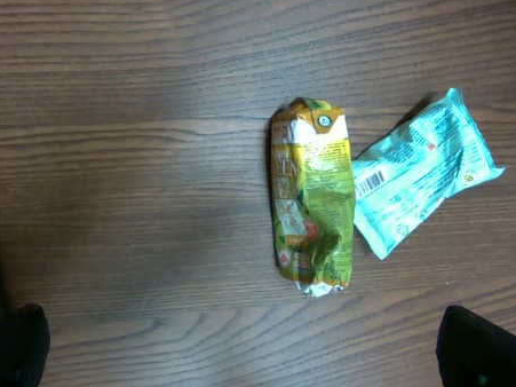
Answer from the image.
Laterally, the barcode lies away from the gripper tips by 10.9 cm right.
The Euclidean distance from the gripper fingertips to the teal packet is 26.0 cm.
The remaining forward travel before the fingers are even with the barcode is 19.8 cm.
